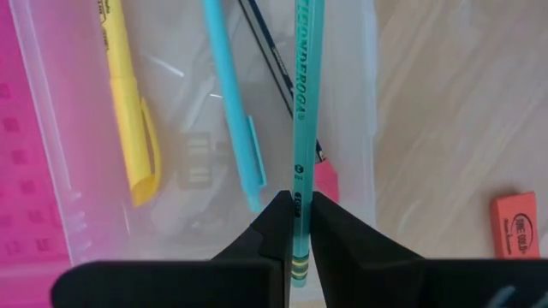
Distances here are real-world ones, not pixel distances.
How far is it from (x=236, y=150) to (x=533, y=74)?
0.161 metres

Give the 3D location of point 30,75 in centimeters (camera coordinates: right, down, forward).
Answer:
(-12.3, -4.0, 13.7)

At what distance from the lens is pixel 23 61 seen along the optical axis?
0.136 metres

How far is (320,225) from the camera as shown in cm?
8.5

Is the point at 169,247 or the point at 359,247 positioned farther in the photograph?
the point at 169,247

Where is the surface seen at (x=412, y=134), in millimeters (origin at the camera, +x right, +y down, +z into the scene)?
(74, -12, 149)

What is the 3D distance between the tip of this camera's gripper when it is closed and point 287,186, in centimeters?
4.2

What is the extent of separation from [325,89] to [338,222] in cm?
8.5

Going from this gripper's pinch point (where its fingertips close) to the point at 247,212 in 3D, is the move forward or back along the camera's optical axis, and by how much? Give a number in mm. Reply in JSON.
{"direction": "forward", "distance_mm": 42}

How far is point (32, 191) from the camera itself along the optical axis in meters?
0.147

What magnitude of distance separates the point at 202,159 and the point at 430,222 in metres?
0.133

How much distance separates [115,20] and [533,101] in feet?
0.705

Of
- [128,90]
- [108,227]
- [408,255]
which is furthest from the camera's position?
[108,227]

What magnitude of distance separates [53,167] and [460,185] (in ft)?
0.726

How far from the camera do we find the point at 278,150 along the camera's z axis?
148 millimetres

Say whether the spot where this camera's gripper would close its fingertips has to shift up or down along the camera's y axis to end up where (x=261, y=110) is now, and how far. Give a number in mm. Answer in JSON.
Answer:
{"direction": "up", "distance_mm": 43}

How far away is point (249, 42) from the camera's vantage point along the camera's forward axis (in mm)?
138

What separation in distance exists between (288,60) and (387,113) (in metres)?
0.059

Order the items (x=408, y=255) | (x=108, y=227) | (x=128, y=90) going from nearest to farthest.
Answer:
(x=408, y=255), (x=128, y=90), (x=108, y=227)

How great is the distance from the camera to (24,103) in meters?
0.139

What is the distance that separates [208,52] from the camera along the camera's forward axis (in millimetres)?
138

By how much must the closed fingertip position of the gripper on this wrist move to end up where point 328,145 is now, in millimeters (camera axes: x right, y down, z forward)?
(18, -25, 39)

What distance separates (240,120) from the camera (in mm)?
137

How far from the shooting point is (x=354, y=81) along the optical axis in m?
0.144

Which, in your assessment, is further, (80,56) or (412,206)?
(412,206)

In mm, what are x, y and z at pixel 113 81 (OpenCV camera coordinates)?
(-75, -34, 126)

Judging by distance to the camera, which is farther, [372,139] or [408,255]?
[372,139]
